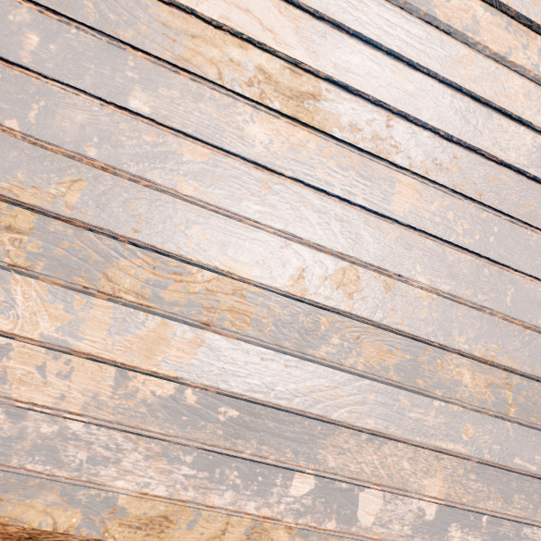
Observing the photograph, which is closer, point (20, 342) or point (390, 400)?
point (20, 342)

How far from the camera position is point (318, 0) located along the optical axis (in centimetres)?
112

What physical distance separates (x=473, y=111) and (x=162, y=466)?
1912 mm

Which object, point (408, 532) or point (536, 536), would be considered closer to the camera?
point (408, 532)

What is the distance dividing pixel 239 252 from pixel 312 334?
431mm

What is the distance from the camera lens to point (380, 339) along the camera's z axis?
1.24m

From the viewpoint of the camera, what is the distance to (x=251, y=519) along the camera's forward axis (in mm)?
1177

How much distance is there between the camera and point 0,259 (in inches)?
38.7

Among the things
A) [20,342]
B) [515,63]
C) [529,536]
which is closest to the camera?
[20,342]

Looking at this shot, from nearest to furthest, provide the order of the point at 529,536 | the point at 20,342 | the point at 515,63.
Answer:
the point at 20,342, the point at 515,63, the point at 529,536

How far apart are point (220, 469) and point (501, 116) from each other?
190 centimetres

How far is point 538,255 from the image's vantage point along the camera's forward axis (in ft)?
4.40

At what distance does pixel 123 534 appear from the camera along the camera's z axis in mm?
1093

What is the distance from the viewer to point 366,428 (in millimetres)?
1224

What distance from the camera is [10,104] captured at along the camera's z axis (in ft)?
3.19

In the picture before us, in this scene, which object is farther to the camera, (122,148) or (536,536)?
(536,536)

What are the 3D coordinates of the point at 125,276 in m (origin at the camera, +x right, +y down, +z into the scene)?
(-0.51, 0.02, 1.06)

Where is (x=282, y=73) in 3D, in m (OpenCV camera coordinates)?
(0.05, -0.76, 1.12)

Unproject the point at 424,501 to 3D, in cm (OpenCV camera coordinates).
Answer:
(67, 100, 131)

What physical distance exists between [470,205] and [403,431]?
1012mm

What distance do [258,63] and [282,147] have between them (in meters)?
0.33

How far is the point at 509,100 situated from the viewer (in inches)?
50.3

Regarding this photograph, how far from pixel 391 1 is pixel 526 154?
89cm
